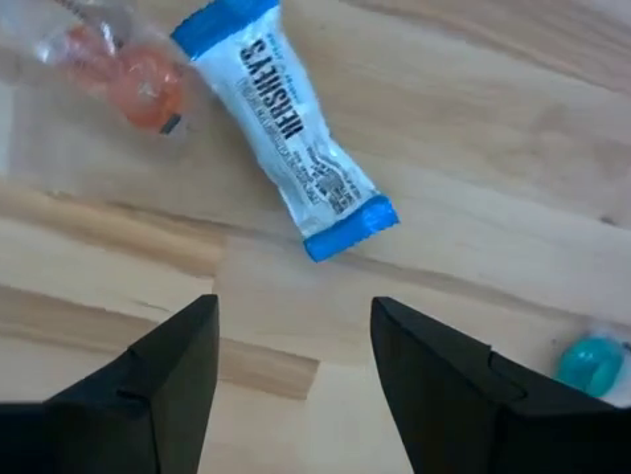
Q1. After rotating the image 360 degrees, does the packet near (232, 39) appear to the left of the small teal candy near (593, 356)?
A1. Yes.

Q2. Using screen coordinates where y increases downward, is the dy needed to move a cursor from the packet near (232, 39) to the small teal candy near (593, 356) negative or positive?
A2. Positive.

Q3. After a horizontal flip of the picture, would the small teal candy near (593, 356) sit further to the right or left than the packet near (232, 39)?
A3. Left.

